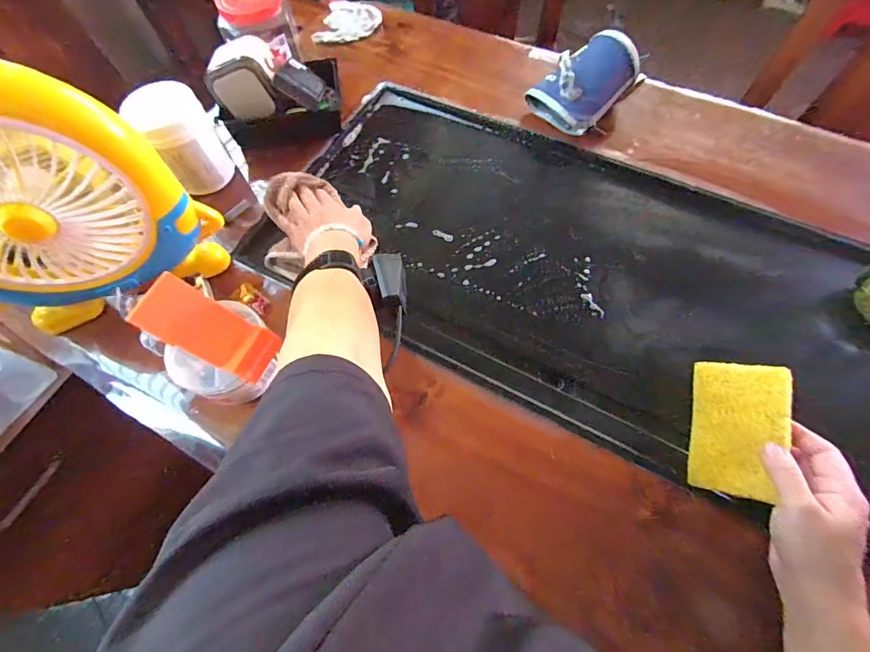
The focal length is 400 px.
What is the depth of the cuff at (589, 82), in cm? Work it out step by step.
Endpoints: (629, 36), (546, 121)
True span ≈ 17.4 cm
Span in the image = √((629 − 546)² + (121 − 36)²) = 119 px
Distance from the camera = focal length × true span ÷ span in the image = 400 × 17.4 ÷ 119 = 58.5 cm
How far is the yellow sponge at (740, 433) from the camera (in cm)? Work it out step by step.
Endpoints: (741, 364), (741, 498)
True span ≈ 12.9 cm
Span in the image = 498 − 364 = 134 px
Distance from the camera = focal length × true span ÷ span in the image = 400 × 12.9 ÷ 134 = 38.5 cm
